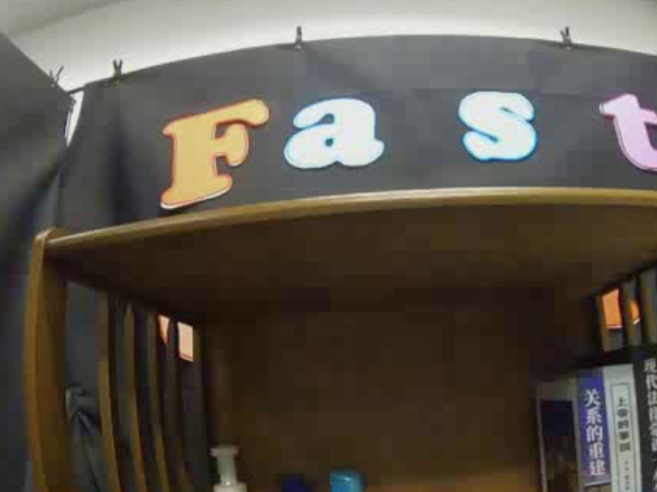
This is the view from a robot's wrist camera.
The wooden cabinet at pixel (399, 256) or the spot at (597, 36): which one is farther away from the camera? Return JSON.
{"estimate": "spot at (597, 36)"}
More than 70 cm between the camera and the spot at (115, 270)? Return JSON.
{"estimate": false}
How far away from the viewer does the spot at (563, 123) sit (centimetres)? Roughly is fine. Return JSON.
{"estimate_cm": 137}
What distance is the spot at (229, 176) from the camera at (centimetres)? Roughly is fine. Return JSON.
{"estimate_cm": 140}
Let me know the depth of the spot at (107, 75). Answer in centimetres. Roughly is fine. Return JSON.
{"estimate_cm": 177}
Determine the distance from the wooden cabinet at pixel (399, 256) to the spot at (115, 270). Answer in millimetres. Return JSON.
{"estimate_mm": 271}
